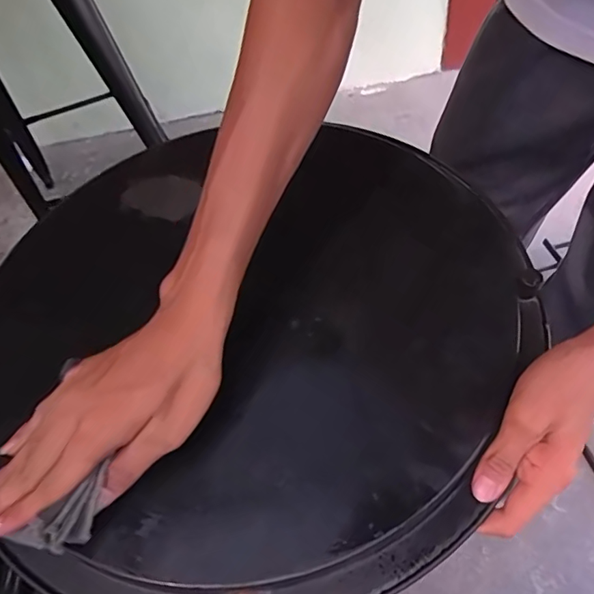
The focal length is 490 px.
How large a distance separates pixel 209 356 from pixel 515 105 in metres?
0.412

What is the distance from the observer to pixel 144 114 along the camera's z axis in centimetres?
147.1

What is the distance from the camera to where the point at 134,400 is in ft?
0.948

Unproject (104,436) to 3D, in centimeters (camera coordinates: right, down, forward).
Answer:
(-10.9, 8.1, 28.4)

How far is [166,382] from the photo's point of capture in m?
0.295

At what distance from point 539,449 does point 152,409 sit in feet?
0.777

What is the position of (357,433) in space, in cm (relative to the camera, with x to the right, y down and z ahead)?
(4.2, 9.4, 32.1)

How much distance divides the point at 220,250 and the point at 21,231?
1696mm

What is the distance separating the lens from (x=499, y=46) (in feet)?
1.700

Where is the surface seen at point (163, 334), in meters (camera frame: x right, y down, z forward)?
(-0.080, 0.025, 0.308)

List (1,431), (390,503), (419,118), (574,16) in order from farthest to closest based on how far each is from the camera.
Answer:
1. (419,118)
2. (574,16)
3. (1,431)
4. (390,503)

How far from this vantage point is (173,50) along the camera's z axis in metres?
1.613

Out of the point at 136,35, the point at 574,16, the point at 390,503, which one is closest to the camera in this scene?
the point at 390,503

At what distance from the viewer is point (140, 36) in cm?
151.1

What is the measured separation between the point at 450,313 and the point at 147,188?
0.961 ft

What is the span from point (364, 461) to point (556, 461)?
121 mm

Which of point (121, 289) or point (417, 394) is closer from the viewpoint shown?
point (417, 394)

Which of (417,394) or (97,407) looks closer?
(97,407)

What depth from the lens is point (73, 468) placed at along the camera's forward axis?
0.286m

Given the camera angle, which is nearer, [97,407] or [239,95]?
[97,407]

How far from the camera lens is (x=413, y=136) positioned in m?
1.768

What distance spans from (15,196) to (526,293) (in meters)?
1.769

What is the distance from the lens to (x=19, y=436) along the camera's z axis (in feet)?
1.053
